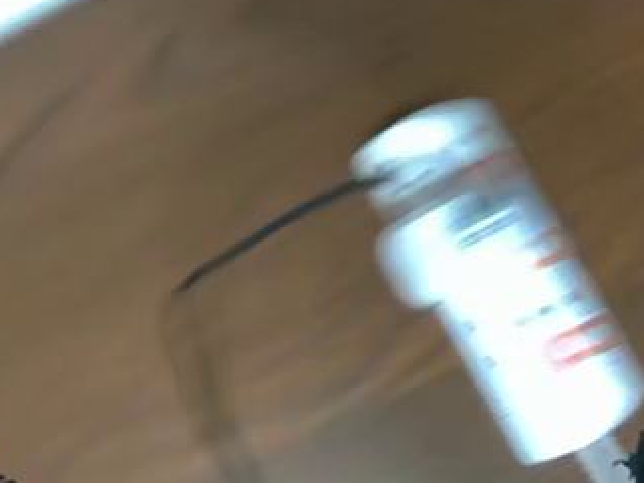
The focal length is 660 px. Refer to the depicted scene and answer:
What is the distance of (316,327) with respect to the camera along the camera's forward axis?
0.41 meters

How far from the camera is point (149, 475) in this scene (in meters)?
0.40

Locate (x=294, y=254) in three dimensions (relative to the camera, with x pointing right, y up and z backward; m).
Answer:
(-0.018, -0.008, -0.415)

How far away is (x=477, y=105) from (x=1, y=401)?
1.194ft

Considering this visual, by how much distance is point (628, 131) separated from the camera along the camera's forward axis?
0.41m

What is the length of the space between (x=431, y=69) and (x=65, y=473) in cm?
34.9

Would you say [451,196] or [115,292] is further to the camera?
[115,292]

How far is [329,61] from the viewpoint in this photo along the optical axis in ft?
1.43

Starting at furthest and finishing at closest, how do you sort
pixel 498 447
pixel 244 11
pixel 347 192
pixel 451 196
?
pixel 244 11, pixel 347 192, pixel 498 447, pixel 451 196

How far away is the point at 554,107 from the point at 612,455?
20.9 cm

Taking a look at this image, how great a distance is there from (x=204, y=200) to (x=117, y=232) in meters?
0.06

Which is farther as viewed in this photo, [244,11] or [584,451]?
[244,11]

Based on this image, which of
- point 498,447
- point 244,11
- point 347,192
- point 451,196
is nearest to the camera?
point 451,196

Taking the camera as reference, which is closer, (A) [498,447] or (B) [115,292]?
(A) [498,447]

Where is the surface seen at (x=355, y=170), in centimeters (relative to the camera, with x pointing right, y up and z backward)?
(2.1, 4.6, -42.0)

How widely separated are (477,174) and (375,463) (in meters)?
0.18

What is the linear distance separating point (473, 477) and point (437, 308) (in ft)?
0.32

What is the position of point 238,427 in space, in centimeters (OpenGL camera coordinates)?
(-5.2, -11.4, -40.0)

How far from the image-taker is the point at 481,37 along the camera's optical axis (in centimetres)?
42.6

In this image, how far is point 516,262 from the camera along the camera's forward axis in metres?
0.37

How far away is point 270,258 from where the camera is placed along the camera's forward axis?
0.42 metres

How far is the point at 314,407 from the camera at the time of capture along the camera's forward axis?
39.8cm

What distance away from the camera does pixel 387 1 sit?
438mm
